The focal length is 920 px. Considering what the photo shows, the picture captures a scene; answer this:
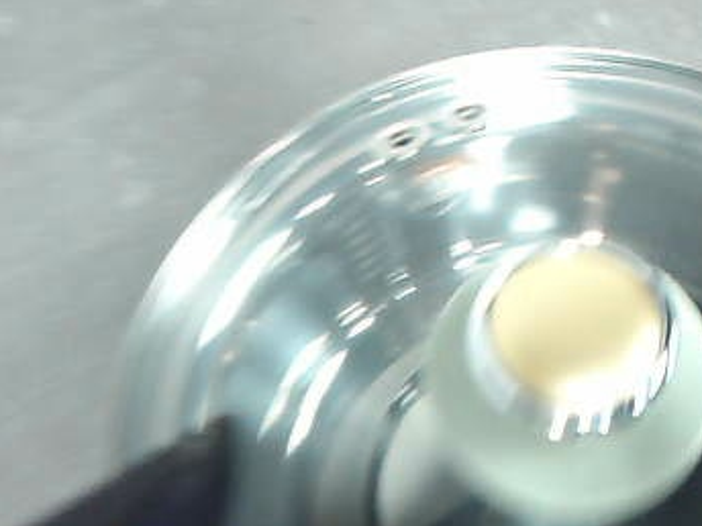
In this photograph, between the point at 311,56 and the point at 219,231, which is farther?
the point at 311,56

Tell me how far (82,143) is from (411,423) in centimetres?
26.0

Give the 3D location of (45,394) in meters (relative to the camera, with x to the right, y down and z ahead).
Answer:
(-0.132, 0.058, 0.431)

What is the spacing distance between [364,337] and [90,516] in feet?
0.734

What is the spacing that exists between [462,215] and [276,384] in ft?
0.275

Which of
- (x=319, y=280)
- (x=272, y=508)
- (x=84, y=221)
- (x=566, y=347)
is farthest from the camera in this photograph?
(x=84, y=221)

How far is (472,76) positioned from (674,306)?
12.0cm

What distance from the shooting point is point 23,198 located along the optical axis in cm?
48.5

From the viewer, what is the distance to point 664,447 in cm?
20.6

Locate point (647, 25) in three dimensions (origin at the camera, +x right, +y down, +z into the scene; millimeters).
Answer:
(157, -127, 476)

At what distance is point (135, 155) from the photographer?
48.7cm

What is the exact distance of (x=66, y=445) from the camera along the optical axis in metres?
0.418

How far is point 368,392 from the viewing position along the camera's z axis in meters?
0.321

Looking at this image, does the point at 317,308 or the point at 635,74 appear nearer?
the point at 635,74

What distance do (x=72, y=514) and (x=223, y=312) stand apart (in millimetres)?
192

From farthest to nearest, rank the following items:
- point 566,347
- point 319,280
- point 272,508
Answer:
1. point 319,280
2. point 272,508
3. point 566,347

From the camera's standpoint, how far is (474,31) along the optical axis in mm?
490

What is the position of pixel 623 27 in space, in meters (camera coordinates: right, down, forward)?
(0.144, -0.126, 0.478)

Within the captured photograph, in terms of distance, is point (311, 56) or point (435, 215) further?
point (311, 56)

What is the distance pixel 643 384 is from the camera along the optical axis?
0.192 metres

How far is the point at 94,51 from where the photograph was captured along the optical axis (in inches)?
20.59

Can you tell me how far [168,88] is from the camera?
1.652 feet

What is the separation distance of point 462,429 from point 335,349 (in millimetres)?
104
